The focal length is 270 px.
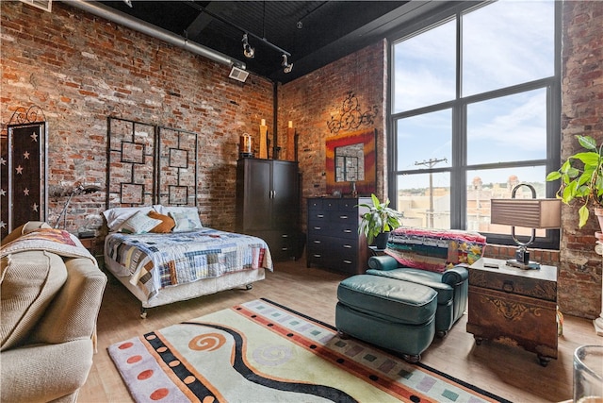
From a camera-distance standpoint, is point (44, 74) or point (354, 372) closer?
point (354, 372)

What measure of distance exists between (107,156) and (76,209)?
835 mm

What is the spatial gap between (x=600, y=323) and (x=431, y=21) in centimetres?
390

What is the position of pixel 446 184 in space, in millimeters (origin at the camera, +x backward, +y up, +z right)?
(-3707, 229, 1951)

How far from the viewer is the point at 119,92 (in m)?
3.99

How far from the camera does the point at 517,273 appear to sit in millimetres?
2086

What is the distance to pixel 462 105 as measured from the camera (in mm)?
3547

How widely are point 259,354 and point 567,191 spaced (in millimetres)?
2888

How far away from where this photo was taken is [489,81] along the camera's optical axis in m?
3.35

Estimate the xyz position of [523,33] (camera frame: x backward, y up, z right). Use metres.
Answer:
(-3.12, 1.90, 2.52)

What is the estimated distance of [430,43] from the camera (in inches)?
154

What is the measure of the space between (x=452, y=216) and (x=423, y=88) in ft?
6.18

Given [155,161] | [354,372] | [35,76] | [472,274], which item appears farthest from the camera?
[155,161]

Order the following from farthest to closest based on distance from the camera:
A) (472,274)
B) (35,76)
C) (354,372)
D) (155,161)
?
(155,161) > (35,76) > (472,274) > (354,372)

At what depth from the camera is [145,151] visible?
4.27 meters

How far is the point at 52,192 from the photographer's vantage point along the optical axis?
11.4ft

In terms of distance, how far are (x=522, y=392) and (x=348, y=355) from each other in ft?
3.44

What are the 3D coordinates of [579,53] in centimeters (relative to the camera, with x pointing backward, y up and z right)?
(-271, 146, 275)

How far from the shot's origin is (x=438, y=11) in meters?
3.67

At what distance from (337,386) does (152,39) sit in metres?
5.15

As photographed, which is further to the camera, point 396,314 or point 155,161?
point 155,161

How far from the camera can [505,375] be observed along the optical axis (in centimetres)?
180

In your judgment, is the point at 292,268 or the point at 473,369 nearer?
the point at 473,369
